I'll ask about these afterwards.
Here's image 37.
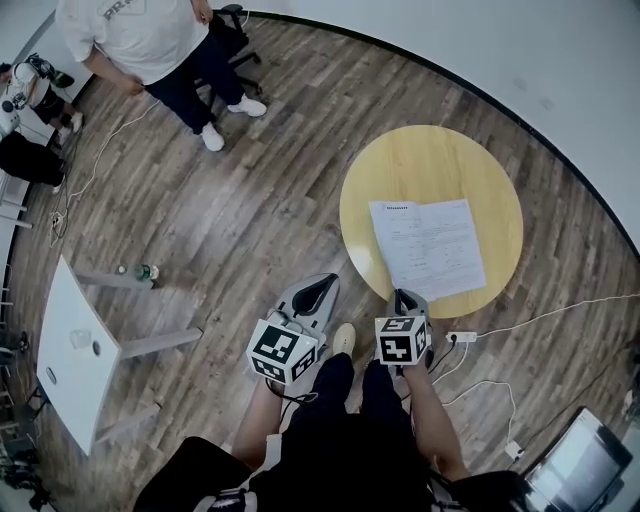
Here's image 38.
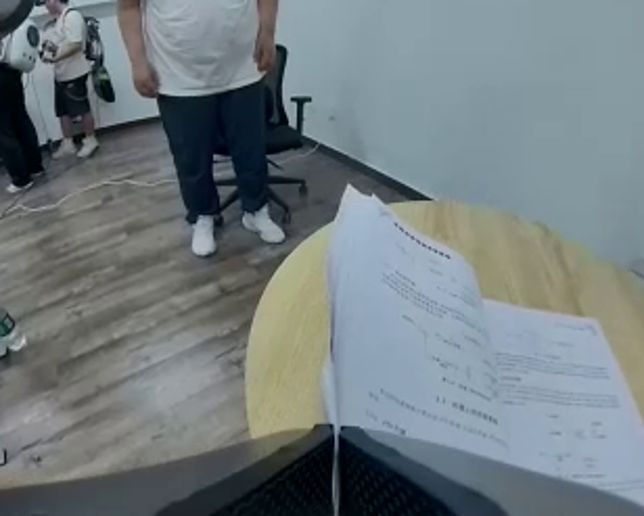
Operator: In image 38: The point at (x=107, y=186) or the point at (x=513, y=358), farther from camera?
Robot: point at (x=107, y=186)
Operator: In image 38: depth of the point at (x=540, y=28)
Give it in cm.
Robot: 110.2
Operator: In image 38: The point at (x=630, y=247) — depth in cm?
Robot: 109.6
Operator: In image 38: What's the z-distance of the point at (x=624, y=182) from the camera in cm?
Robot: 104.9
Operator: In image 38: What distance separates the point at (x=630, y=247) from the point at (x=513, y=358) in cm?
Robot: 149.3
